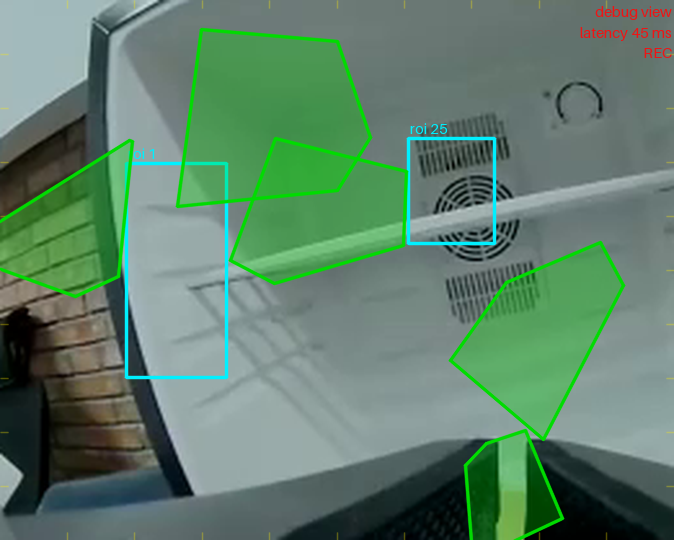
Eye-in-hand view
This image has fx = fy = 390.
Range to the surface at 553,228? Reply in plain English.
It's roughly 0.333 metres from the lens.
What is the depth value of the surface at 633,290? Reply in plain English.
Maybe 0.306 metres.
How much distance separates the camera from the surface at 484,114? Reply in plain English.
About 0.351 metres from the camera.
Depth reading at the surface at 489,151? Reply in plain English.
About 0.353 metres from the camera.
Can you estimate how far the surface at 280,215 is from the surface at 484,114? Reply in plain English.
0.225 metres
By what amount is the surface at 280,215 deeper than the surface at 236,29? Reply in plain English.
The surface at 280,215 is farther by 0.155 metres.
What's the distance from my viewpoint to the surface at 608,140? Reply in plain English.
0.302 metres or so.
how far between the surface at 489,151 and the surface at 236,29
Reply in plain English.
Around 0.244 metres.
